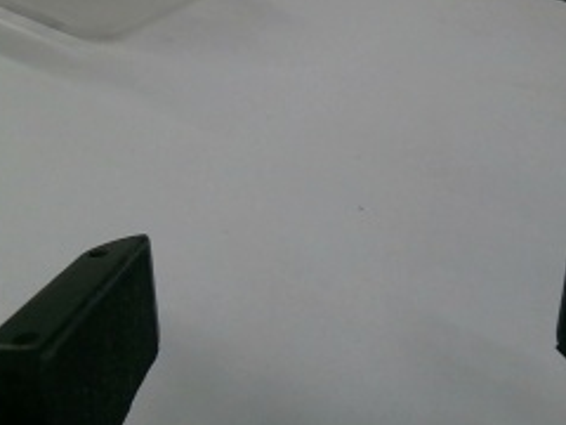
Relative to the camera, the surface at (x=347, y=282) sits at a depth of 17 centimeters.
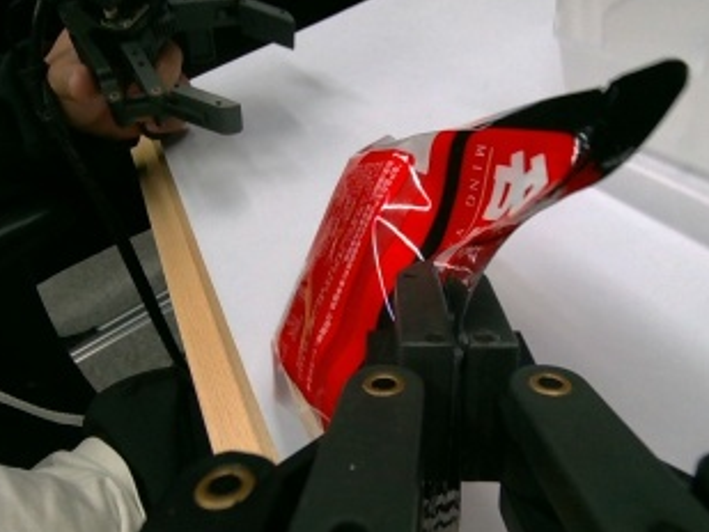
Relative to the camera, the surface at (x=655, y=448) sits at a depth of 15 centimeters.
